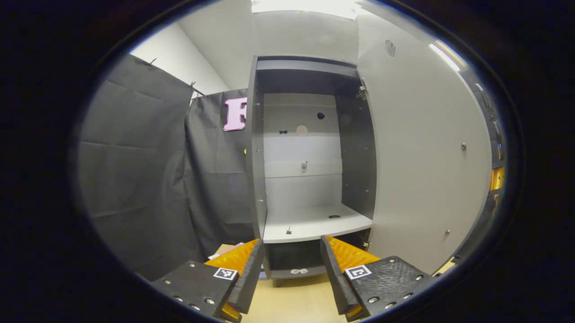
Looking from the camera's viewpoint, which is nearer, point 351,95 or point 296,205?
point 351,95

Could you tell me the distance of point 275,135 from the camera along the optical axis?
618mm

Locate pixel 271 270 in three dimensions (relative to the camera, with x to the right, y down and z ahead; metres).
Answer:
(-0.058, 0.462, 0.397)

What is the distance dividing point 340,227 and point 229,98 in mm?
1260

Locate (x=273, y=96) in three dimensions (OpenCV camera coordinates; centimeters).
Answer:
(-6.6, -37.0, 62.5)

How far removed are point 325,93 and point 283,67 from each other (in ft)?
1.084

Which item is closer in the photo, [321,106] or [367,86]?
[367,86]

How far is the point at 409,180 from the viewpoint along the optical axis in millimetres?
249

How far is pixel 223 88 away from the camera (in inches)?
89.10

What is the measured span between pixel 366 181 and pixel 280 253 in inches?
19.42

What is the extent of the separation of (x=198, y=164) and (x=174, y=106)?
573mm

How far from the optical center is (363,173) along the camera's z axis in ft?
1.515

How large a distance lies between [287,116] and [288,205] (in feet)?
1.497

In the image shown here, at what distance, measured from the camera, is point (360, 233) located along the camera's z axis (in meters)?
0.434

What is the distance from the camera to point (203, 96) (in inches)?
40.16

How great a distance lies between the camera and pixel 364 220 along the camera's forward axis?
1.357 feet

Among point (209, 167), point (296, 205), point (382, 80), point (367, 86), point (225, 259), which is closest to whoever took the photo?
point (225, 259)

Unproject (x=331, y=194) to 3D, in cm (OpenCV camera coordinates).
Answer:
(20.7, 16.7, 63.3)

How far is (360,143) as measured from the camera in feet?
1.548

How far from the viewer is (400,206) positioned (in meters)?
0.266

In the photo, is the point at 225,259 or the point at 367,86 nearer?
the point at 225,259

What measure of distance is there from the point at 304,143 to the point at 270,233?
437 millimetres

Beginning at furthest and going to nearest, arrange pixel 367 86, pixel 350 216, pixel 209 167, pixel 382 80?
pixel 209 167
pixel 350 216
pixel 367 86
pixel 382 80
